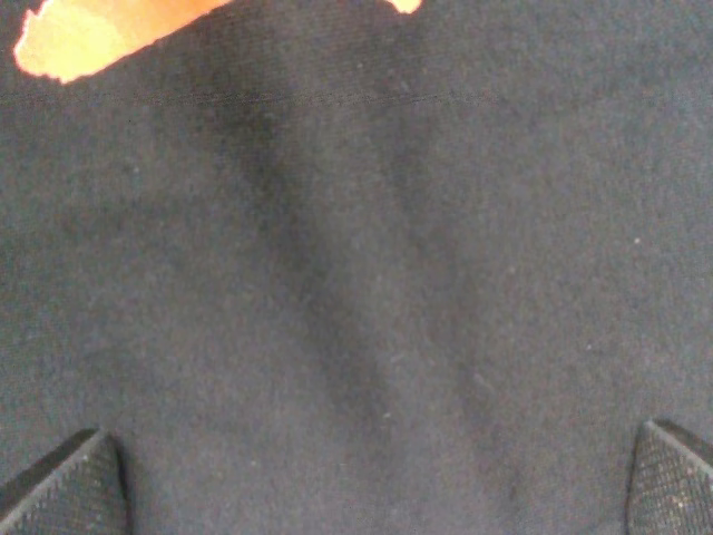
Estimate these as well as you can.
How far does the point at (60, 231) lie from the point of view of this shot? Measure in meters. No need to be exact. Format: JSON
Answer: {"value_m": 0.11}
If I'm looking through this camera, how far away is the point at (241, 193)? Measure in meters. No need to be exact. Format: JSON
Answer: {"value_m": 0.11}
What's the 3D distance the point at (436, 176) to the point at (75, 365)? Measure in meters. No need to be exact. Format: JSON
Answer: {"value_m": 0.07}
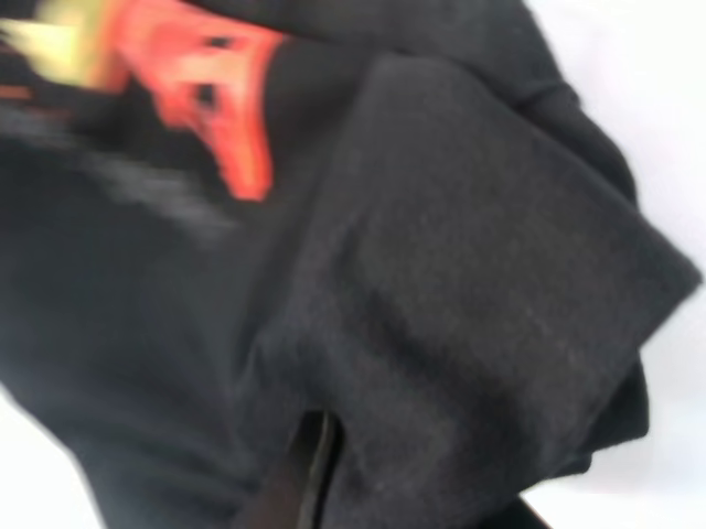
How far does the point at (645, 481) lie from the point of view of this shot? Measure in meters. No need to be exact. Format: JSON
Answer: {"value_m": 0.21}
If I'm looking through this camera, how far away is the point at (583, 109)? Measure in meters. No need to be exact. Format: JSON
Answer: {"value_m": 0.18}
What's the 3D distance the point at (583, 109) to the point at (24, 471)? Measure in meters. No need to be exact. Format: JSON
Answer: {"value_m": 0.25}
